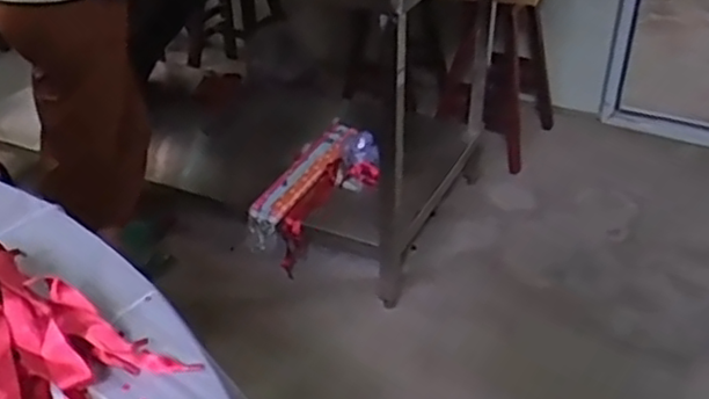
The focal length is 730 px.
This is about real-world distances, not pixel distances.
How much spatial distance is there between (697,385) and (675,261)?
0.483 m

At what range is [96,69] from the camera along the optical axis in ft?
4.901

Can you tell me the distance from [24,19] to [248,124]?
0.777 metres

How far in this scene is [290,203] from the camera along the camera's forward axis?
179.7 cm

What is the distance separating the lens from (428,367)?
1629 mm

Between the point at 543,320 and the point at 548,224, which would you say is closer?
the point at 543,320

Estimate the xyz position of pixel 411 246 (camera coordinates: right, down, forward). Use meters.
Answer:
(0.154, 0.126, 1.970)

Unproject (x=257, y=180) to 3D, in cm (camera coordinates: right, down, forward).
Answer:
(-29.0, -5.7, 220.2)

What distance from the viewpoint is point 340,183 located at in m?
1.909

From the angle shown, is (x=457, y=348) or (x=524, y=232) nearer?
(x=457, y=348)

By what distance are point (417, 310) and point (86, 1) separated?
38.57 inches

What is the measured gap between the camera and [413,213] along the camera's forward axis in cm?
202.3

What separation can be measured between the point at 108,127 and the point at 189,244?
0.436m

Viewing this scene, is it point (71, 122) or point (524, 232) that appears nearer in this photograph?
point (71, 122)

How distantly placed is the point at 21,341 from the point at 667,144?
2399mm

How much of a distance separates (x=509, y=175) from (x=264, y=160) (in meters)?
0.782

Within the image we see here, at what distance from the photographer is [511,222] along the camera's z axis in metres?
2.137

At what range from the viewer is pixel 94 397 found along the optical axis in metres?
0.461

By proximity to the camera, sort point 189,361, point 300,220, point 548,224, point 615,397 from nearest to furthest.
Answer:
point 189,361
point 615,397
point 300,220
point 548,224

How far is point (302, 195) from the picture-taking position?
6.030ft

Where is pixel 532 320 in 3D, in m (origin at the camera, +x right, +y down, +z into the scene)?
(0.468, 0.319, 1.934)

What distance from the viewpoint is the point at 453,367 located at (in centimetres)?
163.1

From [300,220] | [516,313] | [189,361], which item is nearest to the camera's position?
[189,361]
